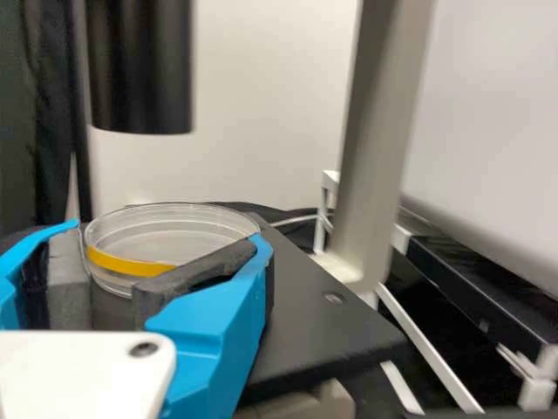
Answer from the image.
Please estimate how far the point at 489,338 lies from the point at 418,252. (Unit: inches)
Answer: Roughly 3.6 in.
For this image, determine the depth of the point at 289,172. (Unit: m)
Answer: It's about 0.723 m away.
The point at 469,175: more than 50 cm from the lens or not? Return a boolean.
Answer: False
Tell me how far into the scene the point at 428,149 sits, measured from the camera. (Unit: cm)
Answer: Approximately 32.1 cm.
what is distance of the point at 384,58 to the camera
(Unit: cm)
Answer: Roughly 20.0 cm from the viewpoint.
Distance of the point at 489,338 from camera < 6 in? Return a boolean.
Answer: False
